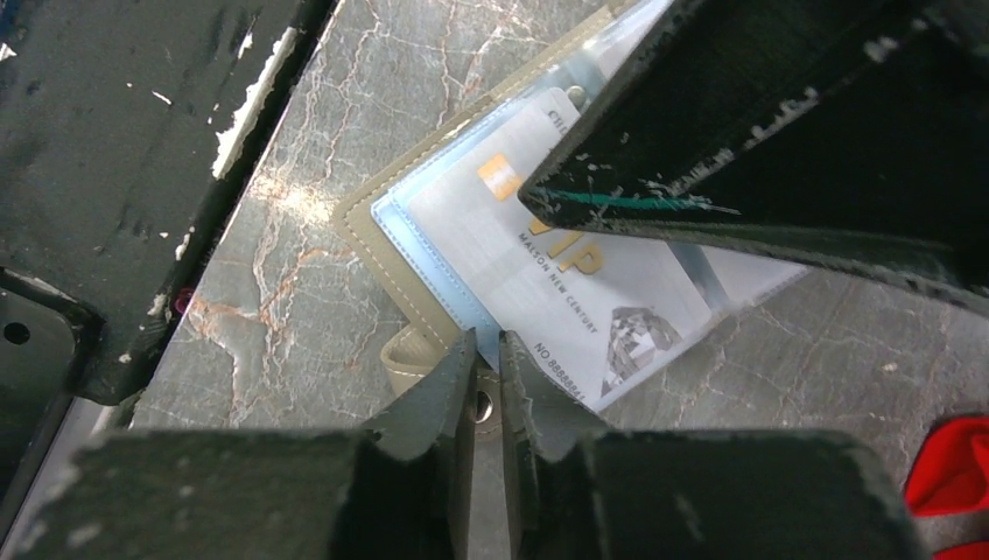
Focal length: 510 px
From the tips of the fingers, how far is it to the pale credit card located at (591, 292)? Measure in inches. 1.4 inches
